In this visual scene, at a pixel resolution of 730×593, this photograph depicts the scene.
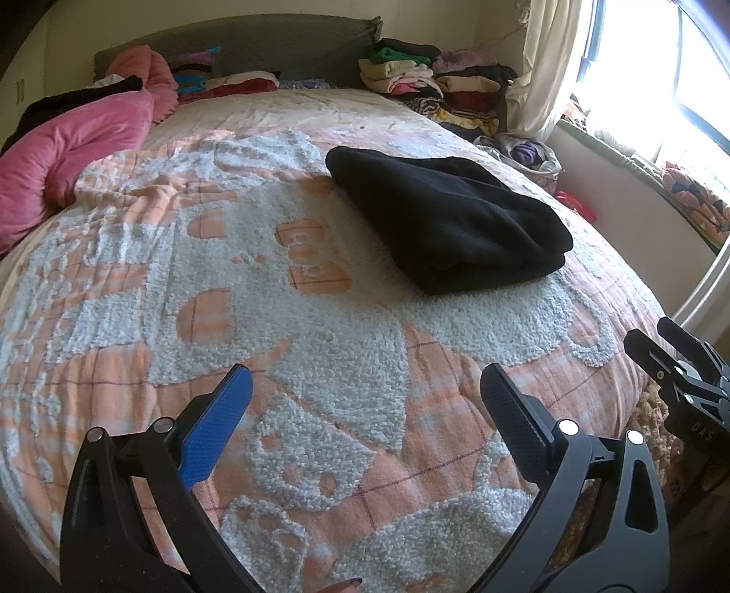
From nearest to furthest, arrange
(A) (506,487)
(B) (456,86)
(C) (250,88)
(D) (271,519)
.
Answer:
(D) (271,519), (A) (506,487), (C) (250,88), (B) (456,86)

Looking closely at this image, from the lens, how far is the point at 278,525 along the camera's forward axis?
96 millimetres

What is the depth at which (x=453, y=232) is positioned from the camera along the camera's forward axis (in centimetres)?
19.2

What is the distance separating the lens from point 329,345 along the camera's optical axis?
0.17 metres

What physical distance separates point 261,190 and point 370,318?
0.746 ft

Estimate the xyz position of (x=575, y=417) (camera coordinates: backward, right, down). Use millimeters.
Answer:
(-155, 163, 98)

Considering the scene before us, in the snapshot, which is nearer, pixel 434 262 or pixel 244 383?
pixel 244 383

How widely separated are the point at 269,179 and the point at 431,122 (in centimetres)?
79.0

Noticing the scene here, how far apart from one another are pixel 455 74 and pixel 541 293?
1.83 metres

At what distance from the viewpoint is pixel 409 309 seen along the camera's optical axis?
7.93 inches

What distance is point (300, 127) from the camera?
0.59 meters

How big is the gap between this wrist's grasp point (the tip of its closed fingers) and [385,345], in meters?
0.05

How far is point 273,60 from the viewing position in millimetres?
1314

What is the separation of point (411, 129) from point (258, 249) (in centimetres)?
70.4

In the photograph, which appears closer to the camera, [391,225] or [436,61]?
[391,225]

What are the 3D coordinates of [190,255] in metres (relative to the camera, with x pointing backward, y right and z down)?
(-0.217, -0.157, -0.032)

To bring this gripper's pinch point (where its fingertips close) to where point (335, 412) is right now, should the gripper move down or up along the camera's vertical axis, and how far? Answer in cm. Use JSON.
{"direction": "down", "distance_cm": 3.1}

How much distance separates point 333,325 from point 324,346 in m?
0.02

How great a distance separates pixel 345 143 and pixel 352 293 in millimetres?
427

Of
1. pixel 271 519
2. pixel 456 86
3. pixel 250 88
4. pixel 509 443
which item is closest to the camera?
pixel 509 443

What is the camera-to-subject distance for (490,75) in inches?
54.39

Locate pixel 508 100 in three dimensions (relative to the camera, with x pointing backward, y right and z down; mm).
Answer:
(-1396, 977, -1292)

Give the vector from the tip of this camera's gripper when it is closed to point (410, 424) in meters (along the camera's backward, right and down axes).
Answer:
(-0.014, 0.026, 0.040)

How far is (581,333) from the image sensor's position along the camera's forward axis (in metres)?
0.21

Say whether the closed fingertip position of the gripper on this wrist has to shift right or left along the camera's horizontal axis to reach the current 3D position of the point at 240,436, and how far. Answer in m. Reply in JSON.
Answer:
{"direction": "left", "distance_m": 0.064}

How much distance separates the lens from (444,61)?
130.7cm

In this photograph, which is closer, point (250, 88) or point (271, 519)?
point (271, 519)
